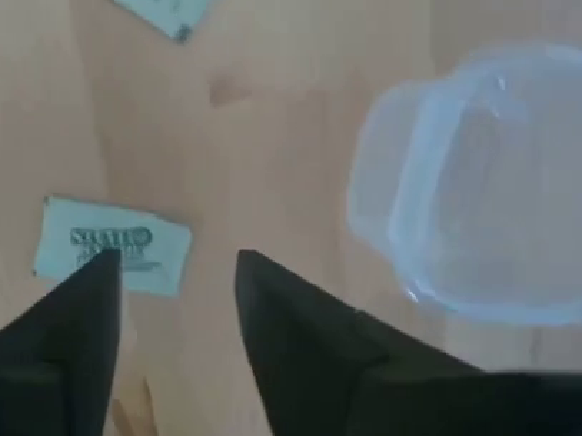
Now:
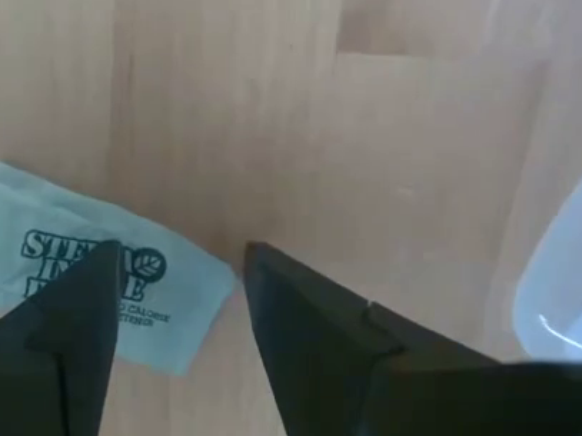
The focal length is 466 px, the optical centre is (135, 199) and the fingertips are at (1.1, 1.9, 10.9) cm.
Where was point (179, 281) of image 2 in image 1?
[161, 242]
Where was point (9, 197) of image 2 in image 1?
[59, 215]
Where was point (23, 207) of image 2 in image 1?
[68, 219]
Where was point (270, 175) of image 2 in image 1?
[194, 173]
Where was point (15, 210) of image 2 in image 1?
[64, 221]
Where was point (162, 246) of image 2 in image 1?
[147, 225]
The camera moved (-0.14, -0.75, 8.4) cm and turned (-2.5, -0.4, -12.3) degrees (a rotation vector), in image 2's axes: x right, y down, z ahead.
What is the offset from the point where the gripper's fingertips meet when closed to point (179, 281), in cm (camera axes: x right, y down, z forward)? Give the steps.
In image 1: (161, 242)
Lens distortion: small
With the camera's turn undone = (161, 242) rotated by (2.5, 0.4, 12.3) degrees = (157, 227)
Disparity in y = 227 - 281 = -54 px
Pixels from centre = 227 - 199 = 28 px
Depth = (focal length * move down - pixels from centre * move ahead) / disparity = (466 * (-0.75) - 28 * 8.4) / (-54) = (-349.5 - 235.2) / (-54) = -584.7 / (-54) = 10.8 cm
Right of the camera = (x - centre x) * depth / focal length = (179 - 135) * 10.8 / 466 = 1.0 cm
Down from the camera = (y - centre y) * depth / focal length = (281 - 199) * 10.8 / 466 = 1.9 cm
Offset = (right, down, depth) - fingertips = (1.0, 1.9, 10.8) - (1.1, 1.9, 10.9) = (-0.1, 0.0, -0.1) cm
If I closed now, would that point be between the fingertips? yes
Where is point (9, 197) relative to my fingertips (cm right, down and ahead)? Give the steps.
In image 1: (59, 215)
Lens distortion: small
With the camera's turn undone = (59, 215) rotated by (2.5, 0.4, 12.3) degrees = (63, 179)
Disparity in x = 63 - 9 = 54 px
Pixels from centre = 63 - 135 = -72 px
Depth = (focal length * move right - pixels from centre * move ahead) / disparity = (466 * (-0.14) - (-72) * 8.4) / 54 = (-65.24 - (-604.8)) / 54 = 539.56 / 54 = 10.0 cm
Right of the camera = (x - centre x) * depth / focal length = (9 - 135) * 10.0 / 466 = -2.7 cm
Down from the camera = (y - centre y) * depth / focal length = (197 - 199) * 10.0 / 466 = 0.0 cm
Offset = (right, down, depth) - fingertips = (-2.7, 0.0, 10.0) - (1.1, 1.9, 10.9) = (-3.8, -1.9, -0.9) cm
If I closed now, would that point be between the fingertips? no
